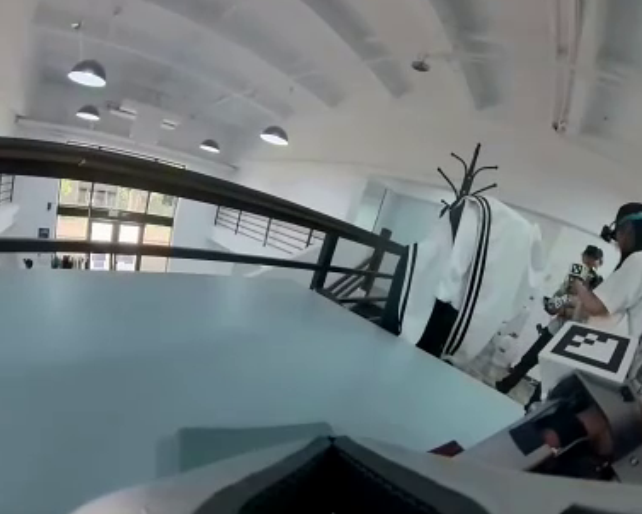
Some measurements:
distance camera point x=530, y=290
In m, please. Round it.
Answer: 0.60 m
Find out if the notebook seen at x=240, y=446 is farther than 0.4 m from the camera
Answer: no
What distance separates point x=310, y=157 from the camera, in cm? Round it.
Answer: 549 cm
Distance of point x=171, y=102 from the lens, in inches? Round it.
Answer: 196 in
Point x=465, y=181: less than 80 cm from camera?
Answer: no
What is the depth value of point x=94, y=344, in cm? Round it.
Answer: 25 cm
